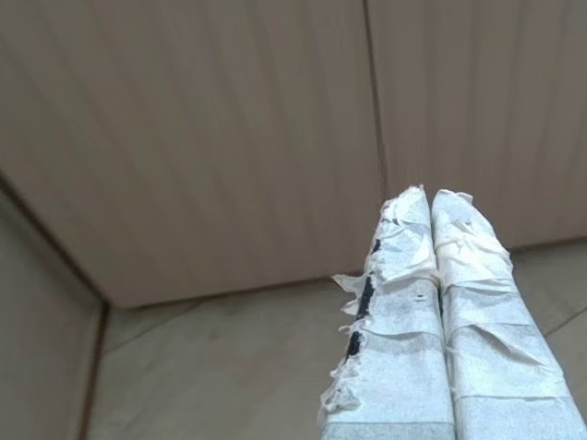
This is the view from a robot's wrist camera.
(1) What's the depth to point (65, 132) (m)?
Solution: 0.653 meters
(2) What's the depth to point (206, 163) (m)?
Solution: 0.703 meters
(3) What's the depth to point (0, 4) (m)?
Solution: 0.540 meters
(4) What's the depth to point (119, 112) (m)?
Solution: 0.638 meters
